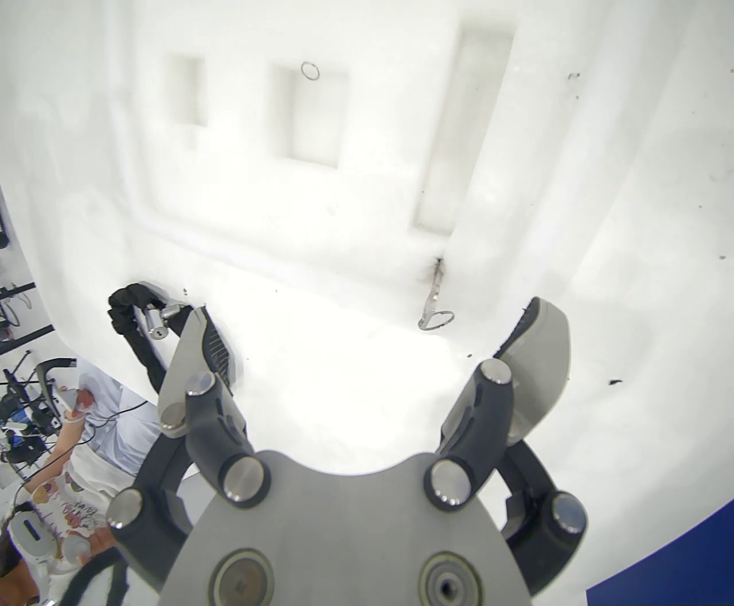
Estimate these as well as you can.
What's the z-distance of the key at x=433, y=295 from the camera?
About 15.7 cm.
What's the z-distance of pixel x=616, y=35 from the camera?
It's 8.8 cm away.
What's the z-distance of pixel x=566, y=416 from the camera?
About 19.3 cm from the camera.
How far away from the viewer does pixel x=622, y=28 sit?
The camera is 8.7 cm from pixel x=622, y=28.
